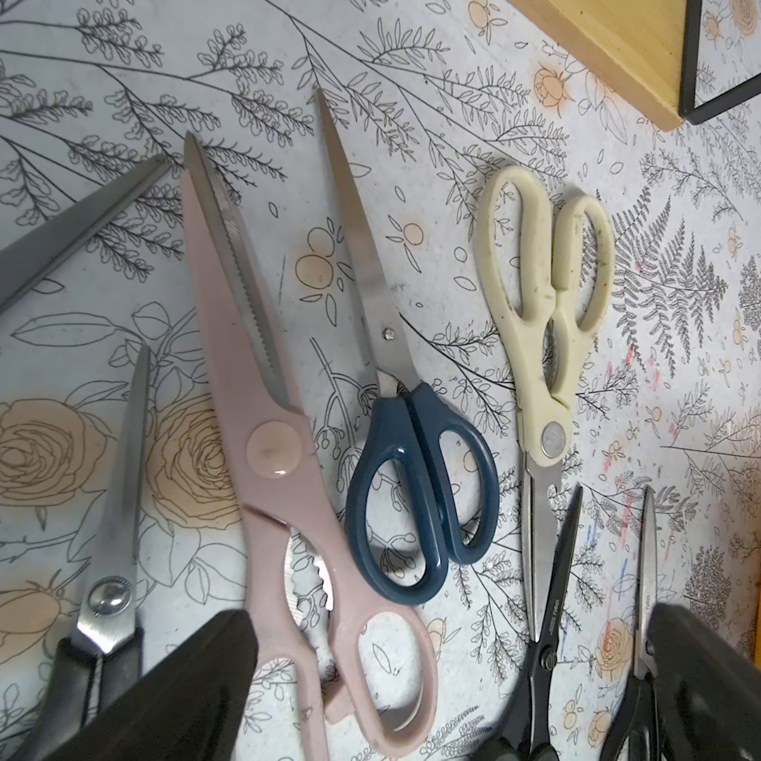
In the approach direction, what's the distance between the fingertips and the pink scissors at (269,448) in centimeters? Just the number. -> 4.6
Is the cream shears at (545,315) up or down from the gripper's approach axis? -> up
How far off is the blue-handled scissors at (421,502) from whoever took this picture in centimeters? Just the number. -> 15.4
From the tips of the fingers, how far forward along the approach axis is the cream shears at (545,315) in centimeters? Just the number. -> 11.9
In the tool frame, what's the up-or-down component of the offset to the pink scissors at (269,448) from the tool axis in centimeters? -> up 1.2
